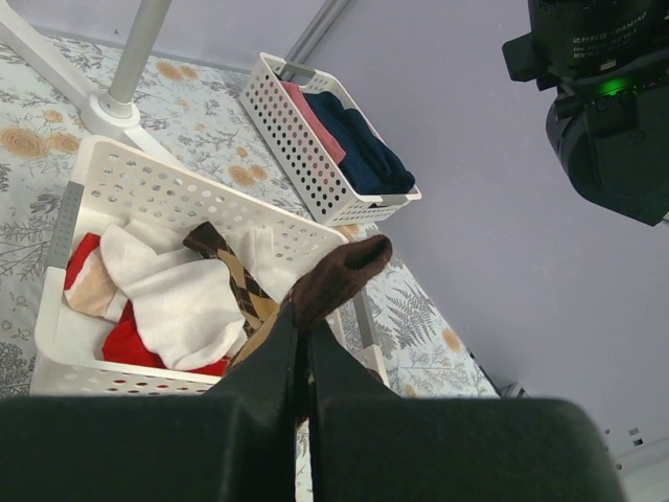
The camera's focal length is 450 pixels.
Can you see whether the surface at column 507, row 121 or the surface at column 386, row 410 is farther from the camera?
the surface at column 507, row 121
Can you see whether the surface at column 282, row 146 or the surface at column 549, row 129 is farther from the camera?
the surface at column 282, row 146
Can you see whether the surface at column 181, row 122 or the surface at column 474, row 242 is farther from the camera?
the surface at column 474, row 242
Could you work out the distance between the surface at column 181, row 122 and the surface at column 474, row 242?
51.5 cm
How far does the surface at column 229, row 207 lie from the point of view of this shot?
45.7 cm
What's the length of the vector from the surface at column 386, row 410 to the surface at column 507, row 121?
78.4 cm
